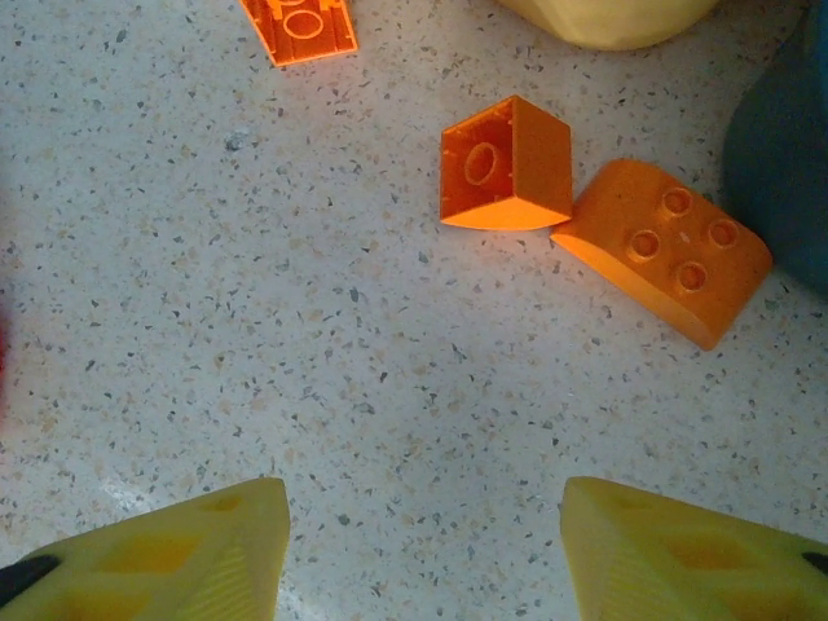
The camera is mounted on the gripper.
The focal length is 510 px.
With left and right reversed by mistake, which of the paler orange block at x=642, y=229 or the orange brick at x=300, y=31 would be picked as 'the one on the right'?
the orange brick
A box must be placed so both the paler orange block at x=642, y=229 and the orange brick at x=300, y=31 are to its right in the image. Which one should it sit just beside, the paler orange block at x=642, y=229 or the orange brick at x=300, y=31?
the orange brick
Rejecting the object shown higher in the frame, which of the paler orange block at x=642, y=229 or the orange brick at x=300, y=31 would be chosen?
the paler orange block
